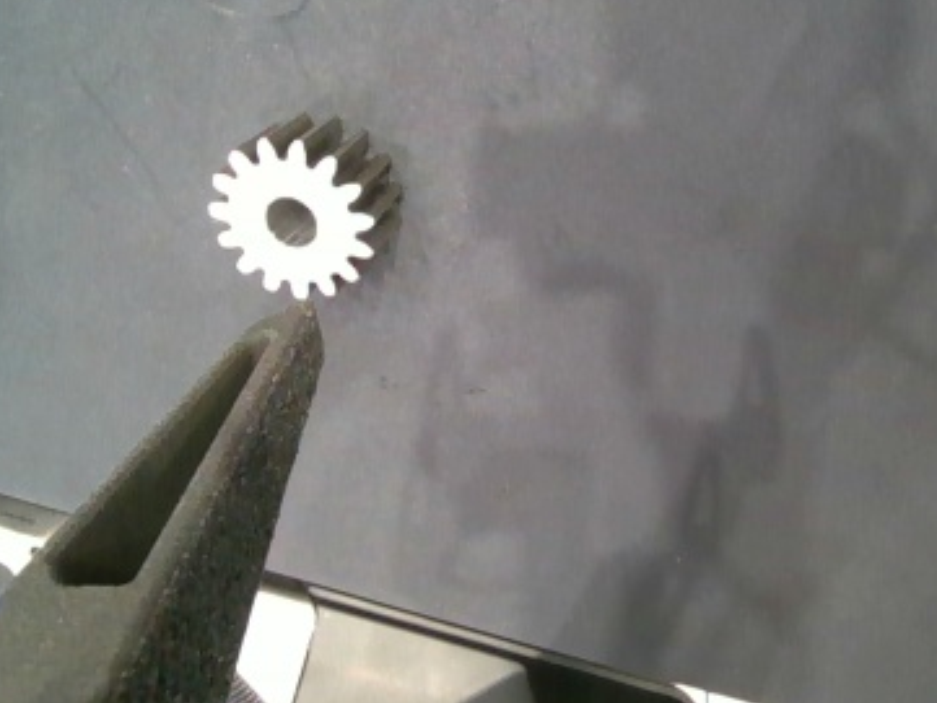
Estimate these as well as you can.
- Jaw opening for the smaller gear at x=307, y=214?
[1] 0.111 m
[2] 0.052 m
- 2
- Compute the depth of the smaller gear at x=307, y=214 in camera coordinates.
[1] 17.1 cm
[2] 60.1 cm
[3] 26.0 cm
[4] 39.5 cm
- 3
